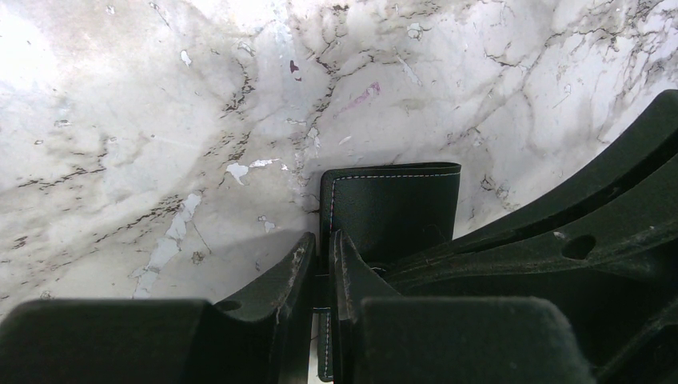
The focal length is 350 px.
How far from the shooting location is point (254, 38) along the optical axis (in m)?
0.126

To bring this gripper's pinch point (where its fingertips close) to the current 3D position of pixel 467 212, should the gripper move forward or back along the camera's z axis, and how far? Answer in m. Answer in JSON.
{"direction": "forward", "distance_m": 0.058}

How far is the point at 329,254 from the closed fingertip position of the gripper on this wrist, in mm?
6

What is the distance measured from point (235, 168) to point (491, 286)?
4.13 inches

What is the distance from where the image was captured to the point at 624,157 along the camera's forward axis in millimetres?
106

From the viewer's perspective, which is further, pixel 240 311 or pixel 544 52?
pixel 544 52

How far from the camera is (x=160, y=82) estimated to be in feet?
0.381

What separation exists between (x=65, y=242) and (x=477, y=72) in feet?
0.639

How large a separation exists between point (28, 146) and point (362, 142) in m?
0.119

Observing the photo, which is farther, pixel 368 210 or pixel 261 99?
pixel 368 210

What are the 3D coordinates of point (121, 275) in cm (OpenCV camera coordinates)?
(-8.2, 2.9, 12.7)

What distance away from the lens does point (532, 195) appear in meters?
0.234

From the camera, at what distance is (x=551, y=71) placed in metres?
0.209

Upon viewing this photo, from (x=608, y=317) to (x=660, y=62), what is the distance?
270mm

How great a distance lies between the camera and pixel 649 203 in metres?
0.089

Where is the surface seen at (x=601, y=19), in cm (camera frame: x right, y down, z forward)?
(16.5, -11.3, 21.9)

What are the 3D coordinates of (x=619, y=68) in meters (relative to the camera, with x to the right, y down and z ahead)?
(0.196, -0.091, 0.243)

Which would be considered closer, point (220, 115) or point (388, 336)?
point (388, 336)

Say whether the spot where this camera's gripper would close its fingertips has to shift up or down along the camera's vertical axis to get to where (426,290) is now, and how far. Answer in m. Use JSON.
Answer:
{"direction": "down", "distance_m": 0.019}

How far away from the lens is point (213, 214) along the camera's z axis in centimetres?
13.7

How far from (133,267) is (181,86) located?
0.226ft

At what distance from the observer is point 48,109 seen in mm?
104

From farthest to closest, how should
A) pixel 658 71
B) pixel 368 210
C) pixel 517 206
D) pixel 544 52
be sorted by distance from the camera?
pixel 658 71, pixel 517 206, pixel 544 52, pixel 368 210

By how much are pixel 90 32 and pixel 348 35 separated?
9.0cm

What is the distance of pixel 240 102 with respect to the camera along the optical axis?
130 millimetres

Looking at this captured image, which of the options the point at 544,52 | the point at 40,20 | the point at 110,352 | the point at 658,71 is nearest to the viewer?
the point at 110,352

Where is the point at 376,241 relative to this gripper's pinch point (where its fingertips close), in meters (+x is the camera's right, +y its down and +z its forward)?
(0.023, 0.002, 0.014)
